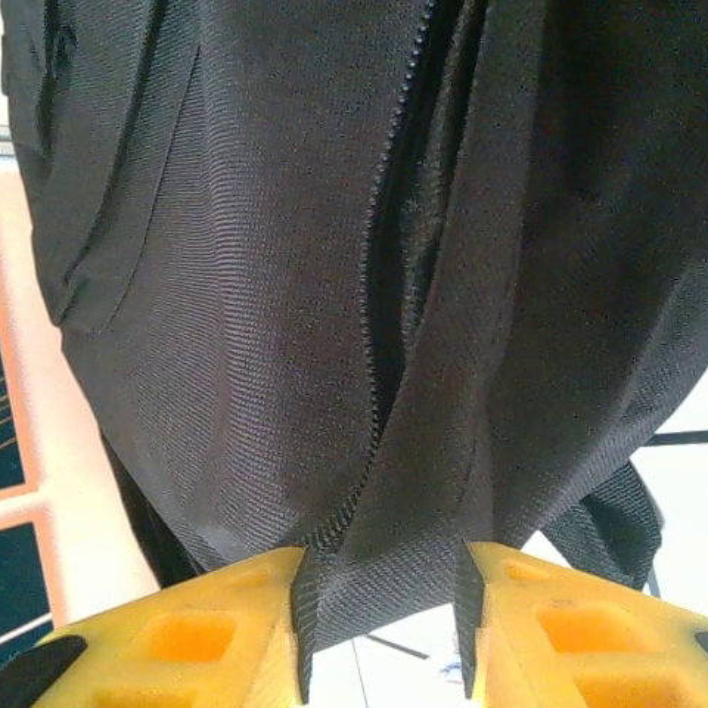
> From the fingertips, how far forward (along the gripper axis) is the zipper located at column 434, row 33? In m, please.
Around 0.041 metres.
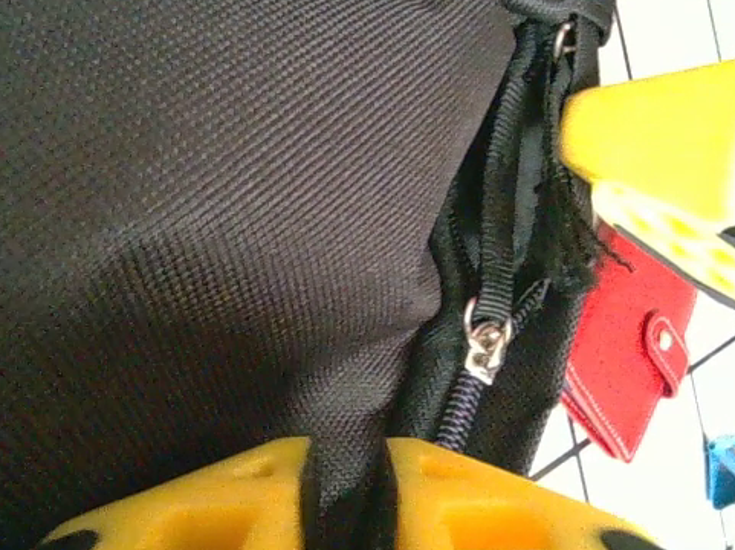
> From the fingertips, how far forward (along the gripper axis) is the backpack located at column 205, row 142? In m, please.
Around 0.006 metres.
